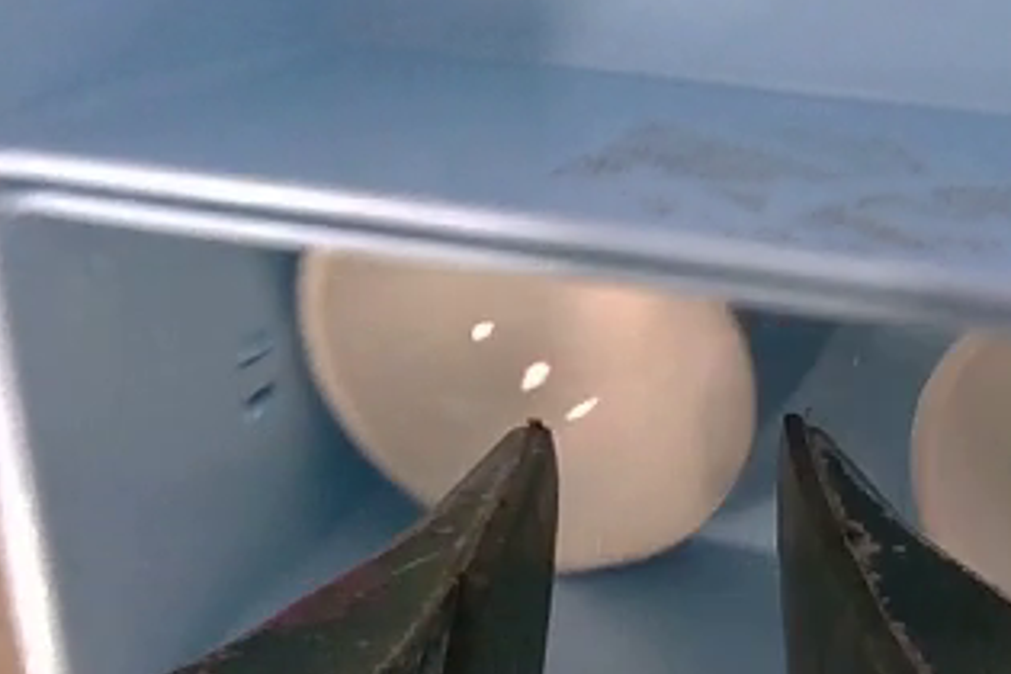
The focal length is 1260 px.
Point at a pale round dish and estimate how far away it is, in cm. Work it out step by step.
Pixel: (431, 357)
Edges: (325, 396), (749, 443)
Size in the image = √((749 - 325)² + (443 - 396)²) = 427 px
Physical size ≈ 6.0 cm
Distance = focal length × physical size / size in the image = 1260 × 6.0 / 427 = 17.7 cm
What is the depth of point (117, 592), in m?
0.147
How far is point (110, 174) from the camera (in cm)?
12.0
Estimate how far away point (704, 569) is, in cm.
19.2
